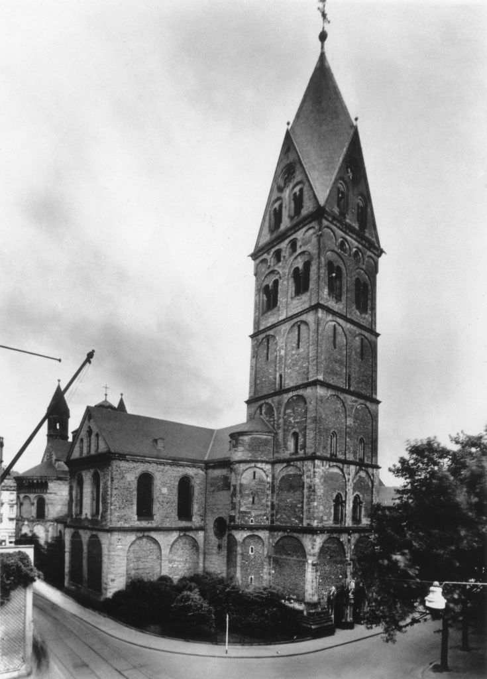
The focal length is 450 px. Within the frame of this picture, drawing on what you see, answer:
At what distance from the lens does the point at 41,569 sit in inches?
1400

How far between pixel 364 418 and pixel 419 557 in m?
12.8

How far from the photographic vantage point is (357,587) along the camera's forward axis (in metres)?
25.0

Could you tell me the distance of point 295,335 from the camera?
94.0 ft

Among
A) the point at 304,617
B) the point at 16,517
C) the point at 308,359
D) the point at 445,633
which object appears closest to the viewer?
the point at 445,633

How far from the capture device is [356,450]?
28000 mm

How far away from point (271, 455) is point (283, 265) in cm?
1253

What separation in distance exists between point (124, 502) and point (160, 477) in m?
2.92

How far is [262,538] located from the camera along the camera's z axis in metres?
26.1

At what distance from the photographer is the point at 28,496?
1783 inches

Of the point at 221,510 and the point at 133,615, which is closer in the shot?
the point at 133,615

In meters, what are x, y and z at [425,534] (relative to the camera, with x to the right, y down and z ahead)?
(6.64, 7.08, 16.53)

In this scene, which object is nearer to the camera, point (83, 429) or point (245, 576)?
point (245, 576)

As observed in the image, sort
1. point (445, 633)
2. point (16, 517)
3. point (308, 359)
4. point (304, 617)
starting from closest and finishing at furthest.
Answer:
point (445, 633) < point (304, 617) < point (308, 359) < point (16, 517)

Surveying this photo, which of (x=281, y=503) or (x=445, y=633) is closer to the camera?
(x=445, y=633)

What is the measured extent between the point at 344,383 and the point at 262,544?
10.6 meters

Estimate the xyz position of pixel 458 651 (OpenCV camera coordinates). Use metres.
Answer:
(9.05, 13.15, 19.14)

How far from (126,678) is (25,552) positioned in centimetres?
572

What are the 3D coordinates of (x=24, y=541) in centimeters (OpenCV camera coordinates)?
(-2058, 1893, 4259)

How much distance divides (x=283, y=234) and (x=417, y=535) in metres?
20.6

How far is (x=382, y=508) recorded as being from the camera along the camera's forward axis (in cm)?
1923

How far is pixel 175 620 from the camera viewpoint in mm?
22453

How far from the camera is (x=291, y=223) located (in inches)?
1208
